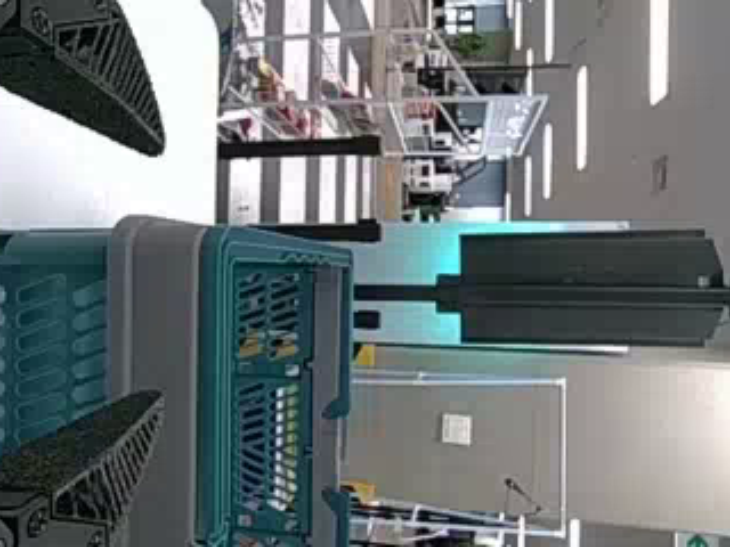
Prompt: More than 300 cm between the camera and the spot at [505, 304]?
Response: No

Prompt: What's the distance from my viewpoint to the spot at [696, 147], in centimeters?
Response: 330.3 cm, roughly.

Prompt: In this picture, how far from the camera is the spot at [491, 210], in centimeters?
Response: Somewhere near 549.8 cm.

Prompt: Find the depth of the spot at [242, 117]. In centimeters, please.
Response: 209.2 cm, roughly.

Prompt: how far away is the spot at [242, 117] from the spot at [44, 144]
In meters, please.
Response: They're about 1.810 m apart.

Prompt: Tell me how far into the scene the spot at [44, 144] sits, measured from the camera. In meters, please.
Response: Maybe 0.391 m.

